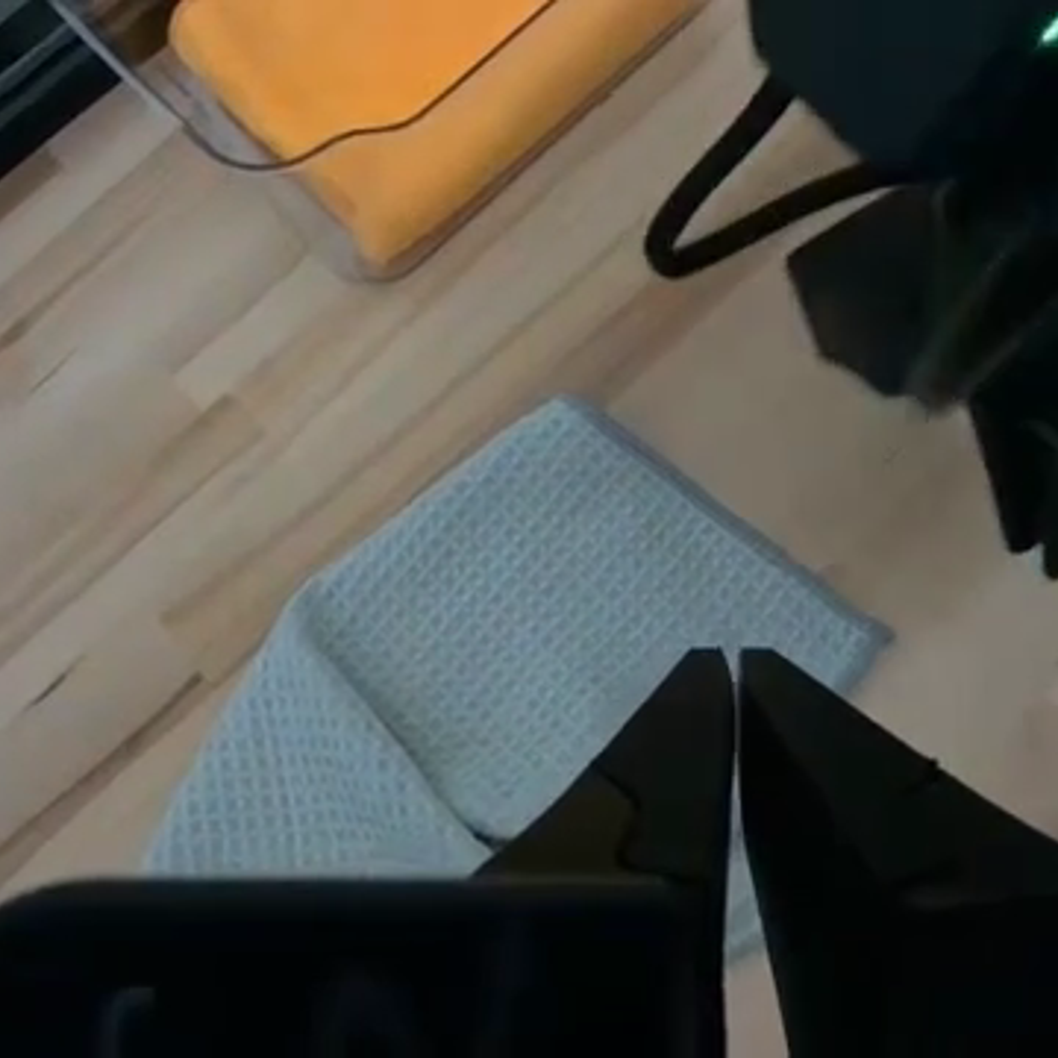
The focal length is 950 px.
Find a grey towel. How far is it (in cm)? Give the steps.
Position in the image: (465, 656)
Endpoints: (175, 800), (741, 526)
Apparent size = sqrt((741 - 175)**2 + (800 - 526)**2) = 629 px
Real size ~ 24.2 cm
Depth = focal length * real size / apparent size = 950 * 24.2 / 629 = 36.6 cm
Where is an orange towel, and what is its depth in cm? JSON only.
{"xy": [324, 69], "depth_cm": 40.3}
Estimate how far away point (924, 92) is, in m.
0.178
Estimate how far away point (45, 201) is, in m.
0.430
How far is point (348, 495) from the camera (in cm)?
39.4
